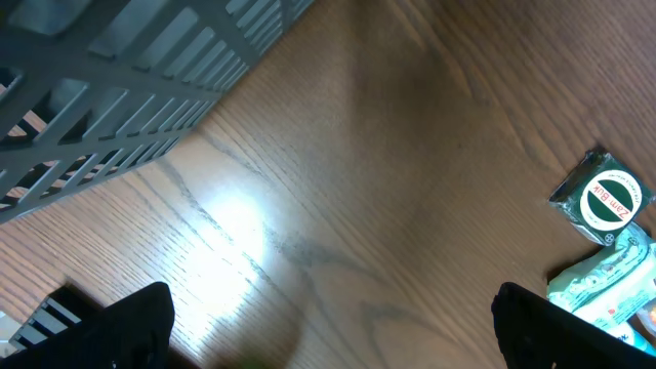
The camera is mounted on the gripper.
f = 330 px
* **the spot at pixel column 233, row 92 depth from viewpoint:** 291 mm
* **camera-nearest of the spot at pixel column 159, row 264 and the spot at pixel column 24, row 198:** the spot at pixel column 24, row 198
* **camera depth of the spot at pixel column 65, row 310:** 296 mm
* **the spot at pixel column 249, row 330 distance to camera:** 325 mm
* **measured depth of the spot at pixel column 636, row 80:** 307 mm
* **depth of the spot at pixel column 391, row 57:** 293 mm
* **point-to-point distance the spot at pixel column 636, row 80–the spot at pixel column 249, row 330:** 436 mm
